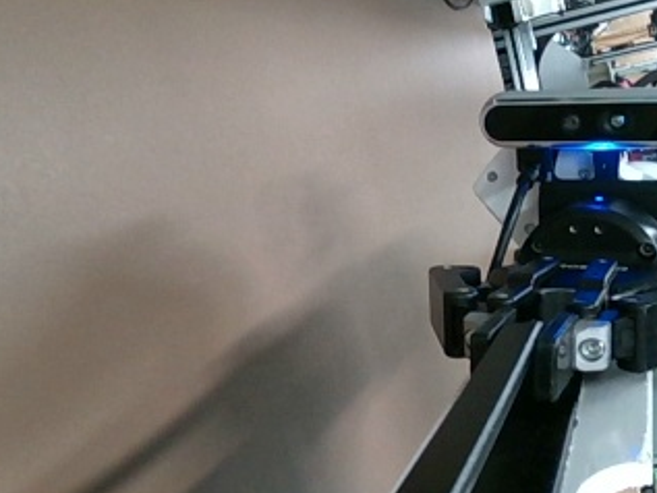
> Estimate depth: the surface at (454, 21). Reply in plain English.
The surface at (454, 21) sits about 110.1 centimetres away.
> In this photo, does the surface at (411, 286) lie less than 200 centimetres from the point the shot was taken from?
yes
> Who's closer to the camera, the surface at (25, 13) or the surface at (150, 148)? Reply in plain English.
It's the surface at (25, 13).
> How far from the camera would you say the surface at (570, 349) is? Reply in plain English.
26.0 centimetres from the camera.
